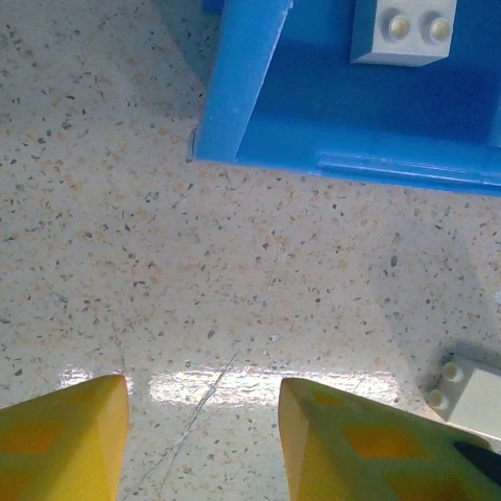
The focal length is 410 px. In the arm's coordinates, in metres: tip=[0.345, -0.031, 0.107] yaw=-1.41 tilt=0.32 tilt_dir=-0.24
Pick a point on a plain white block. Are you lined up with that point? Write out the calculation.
Plain white block: at (396, 31)
Spot straight below the gripper: (177, 287)
Error right in the image ≈ 0.082 m
Error up in the image ≈ 0.103 m
Image right, in the arm's axes = (cos(yaw), sin(yaw)) = (cos(-1.41), sin(-1.41)) = (0.160, -0.987)
Image up, in the arm's axes = (-sin(yaw), cos(yaw)) = (0.987, 0.160)
Move = error right * image right + error up * image up = 0.082 * (0.160, -0.987) + 0.103 * (0.987, 0.160) = (0.115, -0.064) m
Goal = tip + move = (0.345, -0.031) + (0.115, -0.064) = (0.460, -0.095) m
Distance to move = sqrt(0.115^2 + (-0.064)^2) = 0.132 m
Lined up (within 0.02 m)? 0.132 >= 0.02, so no
